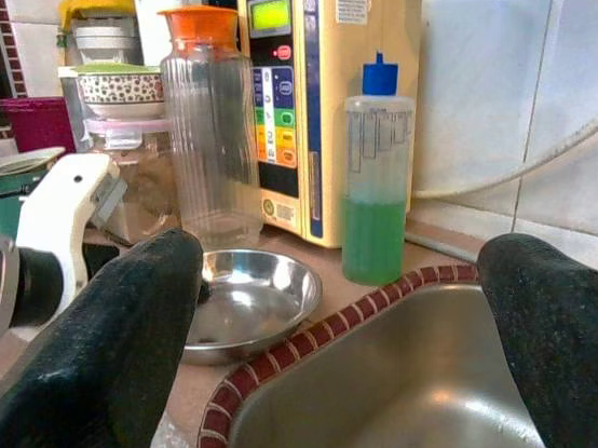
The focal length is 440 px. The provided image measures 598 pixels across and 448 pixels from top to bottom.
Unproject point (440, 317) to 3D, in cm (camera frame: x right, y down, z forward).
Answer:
(14.2, 9.4, 42.7)

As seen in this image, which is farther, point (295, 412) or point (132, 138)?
point (132, 138)

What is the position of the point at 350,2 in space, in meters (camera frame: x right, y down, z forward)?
(0.045, -0.195, 0.379)

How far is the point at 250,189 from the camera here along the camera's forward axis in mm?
484

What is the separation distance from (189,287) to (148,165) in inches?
16.37

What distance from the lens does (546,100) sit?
426mm

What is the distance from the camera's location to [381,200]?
1.247 ft

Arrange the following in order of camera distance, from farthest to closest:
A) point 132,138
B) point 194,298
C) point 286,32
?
point 132,138
point 286,32
point 194,298

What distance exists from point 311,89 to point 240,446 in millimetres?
302

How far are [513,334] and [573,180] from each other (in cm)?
41.6

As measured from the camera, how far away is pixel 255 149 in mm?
479

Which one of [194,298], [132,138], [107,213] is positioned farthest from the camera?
[132,138]

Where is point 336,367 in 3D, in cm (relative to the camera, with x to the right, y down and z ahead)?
(3.1, 11.8, 35.4)

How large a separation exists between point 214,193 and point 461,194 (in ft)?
0.950

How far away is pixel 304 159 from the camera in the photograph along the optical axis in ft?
1.426

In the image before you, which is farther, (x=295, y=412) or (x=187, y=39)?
(x=187, y=39)

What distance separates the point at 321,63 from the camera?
0.389 meters

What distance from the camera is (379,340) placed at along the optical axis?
0.393 m

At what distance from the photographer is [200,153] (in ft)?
1.511

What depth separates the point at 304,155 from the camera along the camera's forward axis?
17.06 inches

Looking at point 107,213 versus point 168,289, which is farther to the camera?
point 107,213

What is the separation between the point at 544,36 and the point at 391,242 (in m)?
0.254

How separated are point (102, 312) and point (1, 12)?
0.935 metres
